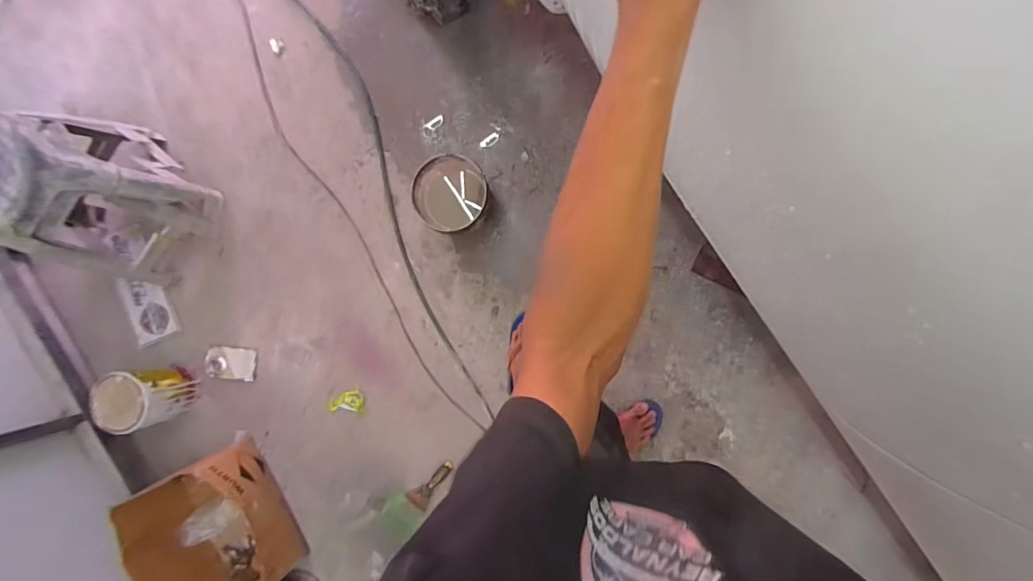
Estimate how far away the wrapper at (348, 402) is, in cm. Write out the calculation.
Edges: (328, 403), (364, 406)
Physical span ~ 11.4 cm
Span in the image = sqrt((364 - 328)**2 + (406 - 403)**2) = 36 px
Focal length ~ 490 px
Depth = focal length * physical span / span in the image = 490 * 11.4 / 36 = 155.2 cm
